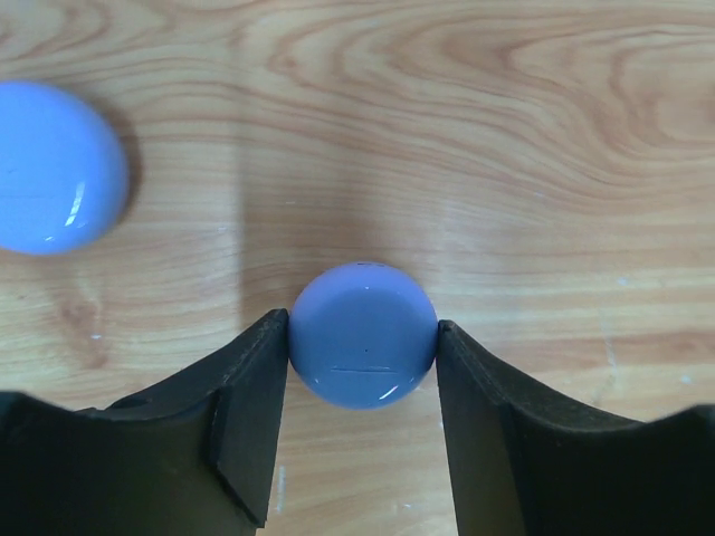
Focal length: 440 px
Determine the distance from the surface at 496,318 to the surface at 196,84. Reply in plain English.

About 5.2 inches apart.

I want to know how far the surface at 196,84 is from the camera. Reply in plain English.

I'd estimate 5.4 inches.

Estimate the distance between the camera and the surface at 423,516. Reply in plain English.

7.3 inches, roughly.

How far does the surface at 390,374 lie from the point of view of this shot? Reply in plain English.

Roughly 5.2 inches.

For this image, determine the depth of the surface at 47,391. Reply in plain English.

It's 6.1 inches away.

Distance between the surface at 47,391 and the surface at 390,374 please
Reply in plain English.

The distance is about 4.9 inches.

